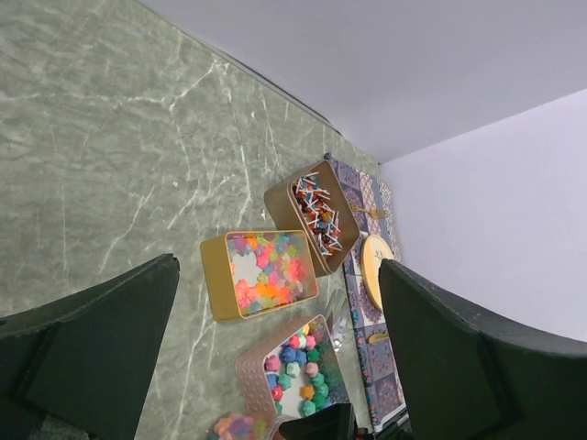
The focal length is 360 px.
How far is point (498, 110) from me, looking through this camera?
Point (498, 110) appears at a camera distance of 94.9 centimeters.
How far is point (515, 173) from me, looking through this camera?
Point (515, 173) appears at a camera distance of 96.3 centimeters.
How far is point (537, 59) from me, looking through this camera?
Point (537, 59) appears at a camera distance of 76.1 centimeters.
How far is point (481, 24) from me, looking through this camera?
Point (481, 24) appears at a camera distance of 64.9 centimeters.
